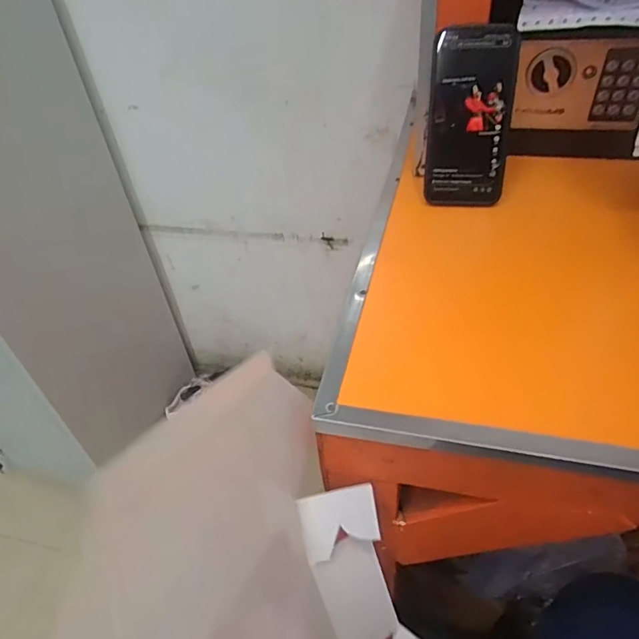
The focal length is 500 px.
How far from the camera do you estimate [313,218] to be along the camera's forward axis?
110.7cm

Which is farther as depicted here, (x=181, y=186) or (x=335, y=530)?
(x=181, y=186)

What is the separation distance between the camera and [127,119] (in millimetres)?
1041

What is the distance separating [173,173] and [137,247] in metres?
0.202

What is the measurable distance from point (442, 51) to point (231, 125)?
62.4 cm

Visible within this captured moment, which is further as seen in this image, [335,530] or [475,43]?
[475,43]

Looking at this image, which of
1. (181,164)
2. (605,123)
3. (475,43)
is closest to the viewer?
(475,43)

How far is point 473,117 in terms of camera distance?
0.518 m

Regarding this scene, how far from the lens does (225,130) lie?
103.8 cm

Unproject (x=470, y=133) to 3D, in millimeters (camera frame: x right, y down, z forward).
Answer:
(158, -195, 525)

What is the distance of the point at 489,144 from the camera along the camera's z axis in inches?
20.72

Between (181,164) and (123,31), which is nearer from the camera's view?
(123,31)

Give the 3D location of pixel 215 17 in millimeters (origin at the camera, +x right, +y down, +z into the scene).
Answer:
(-188, -547, 908)

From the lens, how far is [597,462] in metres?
0.320

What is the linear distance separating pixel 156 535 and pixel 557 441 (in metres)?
0.255

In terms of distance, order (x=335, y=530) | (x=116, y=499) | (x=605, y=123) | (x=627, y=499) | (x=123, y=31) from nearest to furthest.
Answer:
(x=116, y=499)
(x=627, y=499)
(x=335, y=530)
(x=605, y=123)
(x=123, y=31)

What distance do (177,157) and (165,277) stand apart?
367 mm

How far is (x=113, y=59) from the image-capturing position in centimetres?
96.3

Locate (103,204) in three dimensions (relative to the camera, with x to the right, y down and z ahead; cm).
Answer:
(-46.5, -24.8, 108.0)

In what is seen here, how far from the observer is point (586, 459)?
0.324 metres

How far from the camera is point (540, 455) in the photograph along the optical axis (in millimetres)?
330

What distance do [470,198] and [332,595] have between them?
41.6 centimetres

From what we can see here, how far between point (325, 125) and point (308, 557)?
807mm
